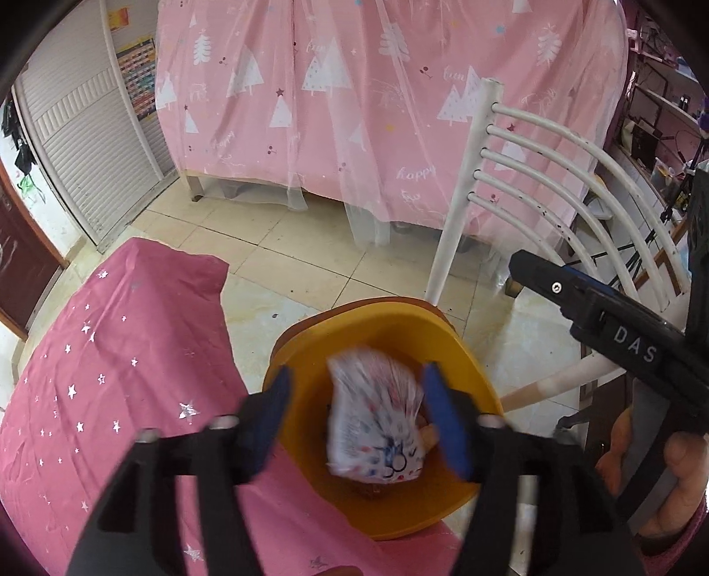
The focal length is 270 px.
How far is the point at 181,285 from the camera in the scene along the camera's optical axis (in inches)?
9.36

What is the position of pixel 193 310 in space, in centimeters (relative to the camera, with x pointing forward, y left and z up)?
(21.7, 14.9, -0.8)

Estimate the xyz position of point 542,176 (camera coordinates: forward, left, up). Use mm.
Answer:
(240, -220, 148)

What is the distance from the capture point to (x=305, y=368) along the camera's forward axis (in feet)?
0.97

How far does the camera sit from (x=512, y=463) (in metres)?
0.05

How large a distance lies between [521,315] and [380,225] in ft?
2.27

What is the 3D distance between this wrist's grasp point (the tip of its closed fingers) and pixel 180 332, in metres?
0.13

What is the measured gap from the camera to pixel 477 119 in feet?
0.86

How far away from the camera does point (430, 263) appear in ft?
3.72

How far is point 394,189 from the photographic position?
34.87 inches

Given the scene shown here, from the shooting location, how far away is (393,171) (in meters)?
0.86

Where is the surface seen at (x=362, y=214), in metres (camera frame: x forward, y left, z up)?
(1.017, -0.025, 0.339)

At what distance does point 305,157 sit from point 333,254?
1.441 ft

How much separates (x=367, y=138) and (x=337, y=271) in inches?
21.67

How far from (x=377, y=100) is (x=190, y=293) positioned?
0.85 metres

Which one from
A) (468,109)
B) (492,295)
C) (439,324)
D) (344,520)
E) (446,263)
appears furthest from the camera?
(492,295)

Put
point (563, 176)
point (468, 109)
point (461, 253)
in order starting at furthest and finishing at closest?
point (461, 253) → point (468, 109) → point (563, 176)

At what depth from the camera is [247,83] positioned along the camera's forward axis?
0.78 metres

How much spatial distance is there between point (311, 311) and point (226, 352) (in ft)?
2.70

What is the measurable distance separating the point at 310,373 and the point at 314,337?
0.06 metres

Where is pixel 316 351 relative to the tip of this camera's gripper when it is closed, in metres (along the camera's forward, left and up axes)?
(0.159, 0.043, -0.019)

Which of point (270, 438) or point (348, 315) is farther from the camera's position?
point (348, 315)

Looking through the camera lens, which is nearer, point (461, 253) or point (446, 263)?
point (446, 263)

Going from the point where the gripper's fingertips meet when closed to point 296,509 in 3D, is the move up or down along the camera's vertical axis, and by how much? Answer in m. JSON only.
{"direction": "down", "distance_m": 0.069}

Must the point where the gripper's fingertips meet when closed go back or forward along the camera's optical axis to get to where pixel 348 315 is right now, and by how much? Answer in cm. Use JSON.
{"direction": "forward", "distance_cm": 15.6}

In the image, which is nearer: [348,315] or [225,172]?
[348,315]

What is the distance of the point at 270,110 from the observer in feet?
2.84
